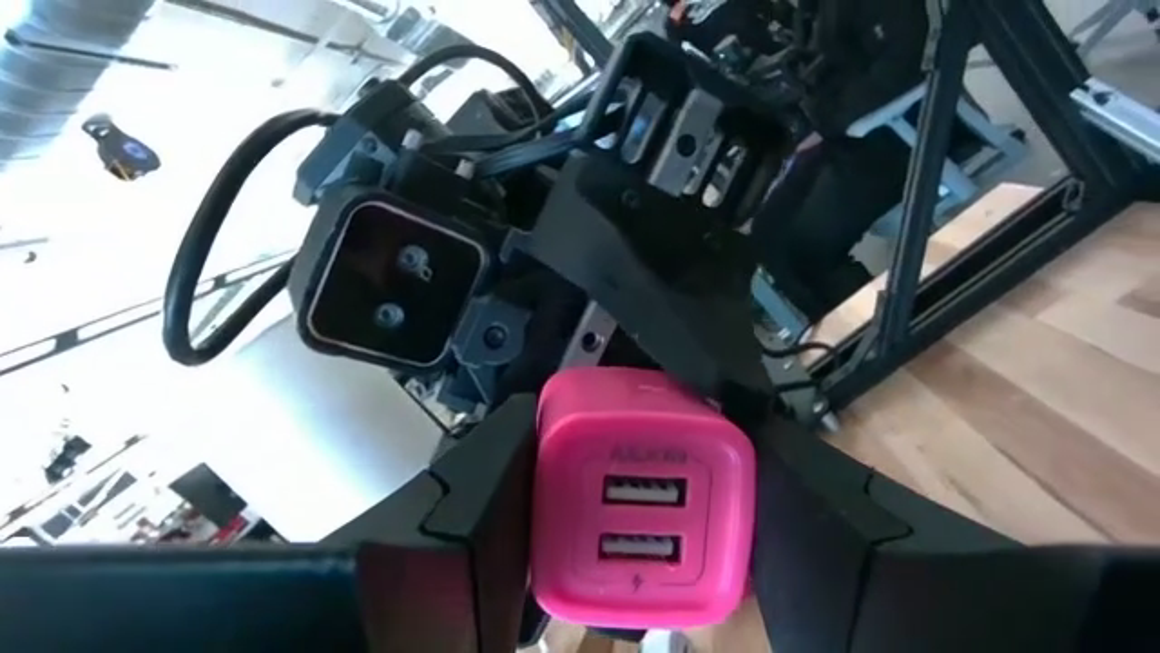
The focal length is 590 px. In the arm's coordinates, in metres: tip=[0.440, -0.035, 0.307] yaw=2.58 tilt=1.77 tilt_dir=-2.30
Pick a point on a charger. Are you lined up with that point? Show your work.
Charger: pixel (644, 494)
Where the gripper would land if lowered vertically: (638, 434)
Error right in the image ≈ -0.002 m
Error up in the image ≈ -0.029 m
Image right, in the arm's axes = (cos(yaw), sin(yaw)) = (cos(2.58), sin(2.58)) = (-0.846, 0.533)
Image up, in the arm's axes = (-sin(yaw), cos(yaw)) = (-0.533, -0.846)
Move = error right * image right + error up * image up = -0.002 * (-0.846, 0.533) + (-0.029) * (-0.533, -0.846) = (0.017, 0.023) m
New position = tip + move = (0.440, -0.035) + (0.017, 0.023) = (0.457, -0.012) m
Length of the move = sqrt(0.017^2 + 0.023^2) = 0.029 m
Lined up (within 0.02 m)? 0.029 >= 0.02, so no
